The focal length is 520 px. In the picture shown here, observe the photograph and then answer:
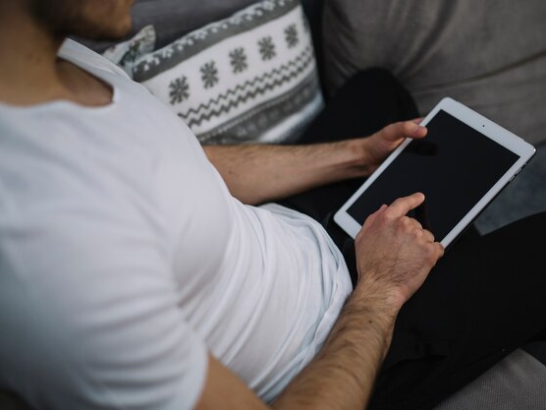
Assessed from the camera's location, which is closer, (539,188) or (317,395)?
(317,395)

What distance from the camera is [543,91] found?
124 cm

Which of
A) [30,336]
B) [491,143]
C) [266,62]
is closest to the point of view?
[30,336]

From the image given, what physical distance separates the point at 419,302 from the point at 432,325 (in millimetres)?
43

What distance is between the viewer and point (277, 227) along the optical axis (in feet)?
2.67

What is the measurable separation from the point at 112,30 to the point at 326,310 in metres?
0.48

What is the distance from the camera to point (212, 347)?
0.64 meters

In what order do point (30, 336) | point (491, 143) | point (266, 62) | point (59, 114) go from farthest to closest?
point (266, 62), point (491, 143), point (59, 114), point (30, 336)

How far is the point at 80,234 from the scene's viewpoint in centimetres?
47

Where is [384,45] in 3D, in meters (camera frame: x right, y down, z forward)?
(0.25, -0.36, 1.18)

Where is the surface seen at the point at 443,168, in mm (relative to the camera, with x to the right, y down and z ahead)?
(290, -62, 887)

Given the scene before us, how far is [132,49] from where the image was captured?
97 cm

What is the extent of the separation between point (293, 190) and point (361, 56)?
0.40 metres

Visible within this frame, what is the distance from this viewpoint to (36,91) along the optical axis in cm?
53

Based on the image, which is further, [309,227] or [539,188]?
[539,188]

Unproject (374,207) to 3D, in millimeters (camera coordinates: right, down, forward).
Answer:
(178, 5, 914)

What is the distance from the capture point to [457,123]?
92cm

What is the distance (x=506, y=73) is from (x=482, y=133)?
0.42 m

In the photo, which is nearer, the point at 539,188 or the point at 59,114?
the point at 59,114

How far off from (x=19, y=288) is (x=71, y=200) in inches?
3.5

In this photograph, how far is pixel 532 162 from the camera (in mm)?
1225

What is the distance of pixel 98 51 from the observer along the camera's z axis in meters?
0.99

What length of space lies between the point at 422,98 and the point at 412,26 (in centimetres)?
17
